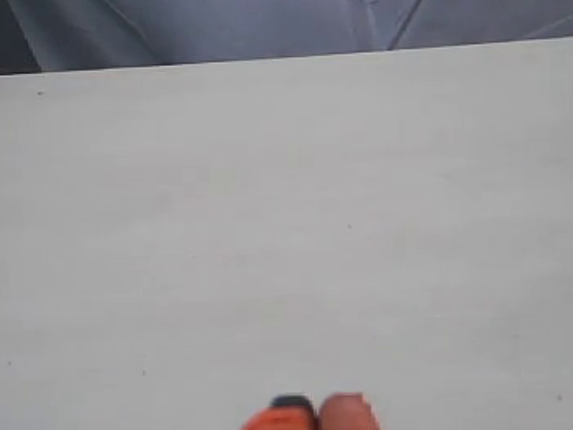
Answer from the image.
The camera sees the spot at pixel (412, 107) at a depth of 57.8 centimetres.
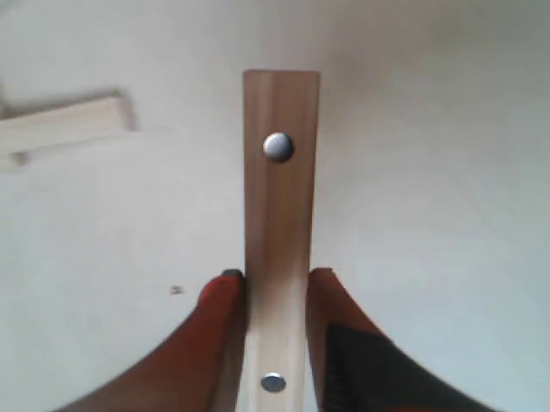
The camera sees the spot at pixel (168, 75) at a depth of 20.8 centimetres.
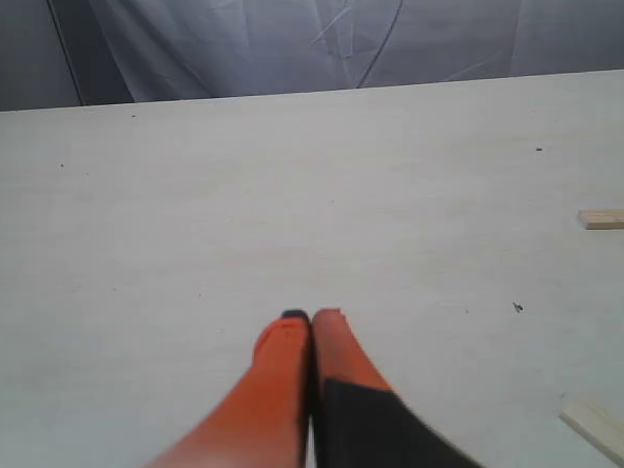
The camera sees the spot at pixel (603, 182) at a depth of 46.3 centimetres.
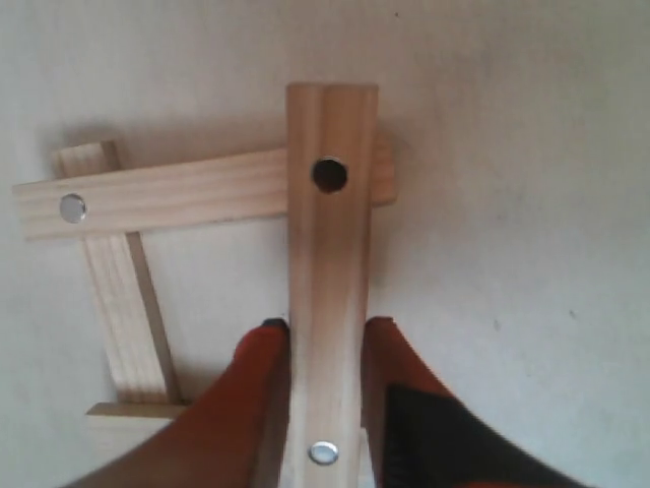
The camera sees the spot at pixel (278, 430) at a depth of 9.6 centimetres.
